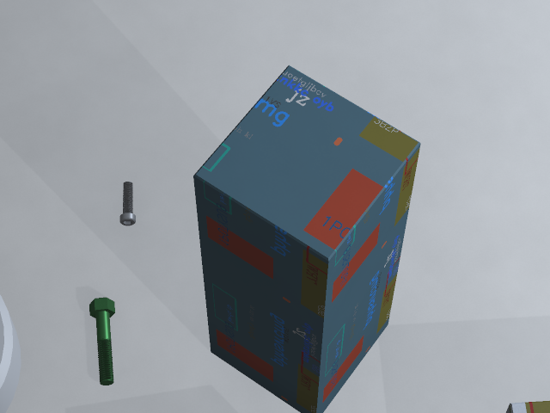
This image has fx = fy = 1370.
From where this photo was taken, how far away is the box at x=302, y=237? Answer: 58.4 cm
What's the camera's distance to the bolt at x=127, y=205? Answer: 80.9 cm
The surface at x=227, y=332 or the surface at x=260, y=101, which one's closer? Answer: the surface at x=260, y=101
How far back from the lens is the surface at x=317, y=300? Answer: 61.9 cm
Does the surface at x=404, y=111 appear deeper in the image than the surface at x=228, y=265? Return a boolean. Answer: true
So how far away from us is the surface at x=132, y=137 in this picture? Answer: 84.0 cm
